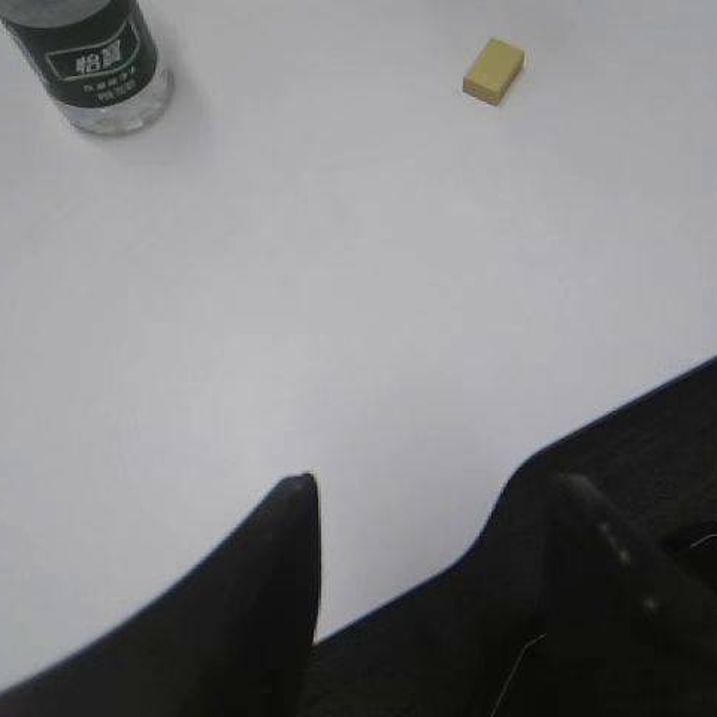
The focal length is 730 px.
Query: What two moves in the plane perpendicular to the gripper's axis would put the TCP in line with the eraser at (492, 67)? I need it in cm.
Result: To center the eraser at (492, 67) on the tool axis, the gripper moves 3.5 cm right and 6.7 cm up.
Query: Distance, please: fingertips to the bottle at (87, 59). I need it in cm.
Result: The fingertips are 29.6 cm from the bottle at (87, 59).
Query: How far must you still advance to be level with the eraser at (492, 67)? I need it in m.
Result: Looks like 0.310 m.
